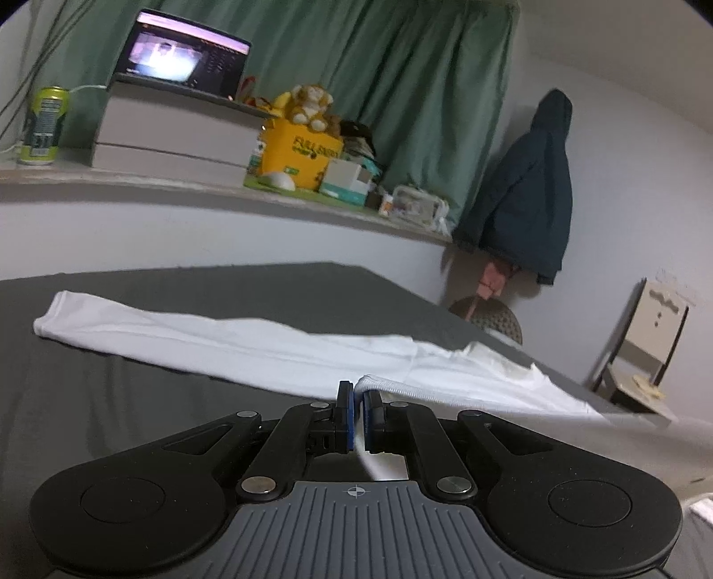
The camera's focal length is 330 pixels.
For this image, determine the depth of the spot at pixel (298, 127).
103.4 centimetres.
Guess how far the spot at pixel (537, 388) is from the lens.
55.1 centimetres.
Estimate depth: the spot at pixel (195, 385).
29.7 centimetres.
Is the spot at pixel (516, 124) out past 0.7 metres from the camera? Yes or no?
Yes.
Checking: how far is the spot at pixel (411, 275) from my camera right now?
142.3 centimetres.
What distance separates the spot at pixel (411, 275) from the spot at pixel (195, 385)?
121.8 centimetres.
